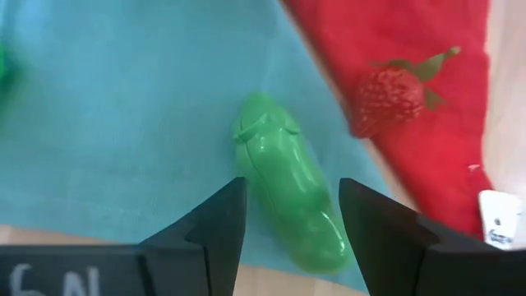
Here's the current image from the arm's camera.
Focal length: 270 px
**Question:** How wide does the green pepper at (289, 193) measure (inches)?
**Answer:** 1.2

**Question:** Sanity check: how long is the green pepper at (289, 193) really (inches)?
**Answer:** 3.4

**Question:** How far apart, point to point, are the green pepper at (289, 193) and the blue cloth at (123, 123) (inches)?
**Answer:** 3.2

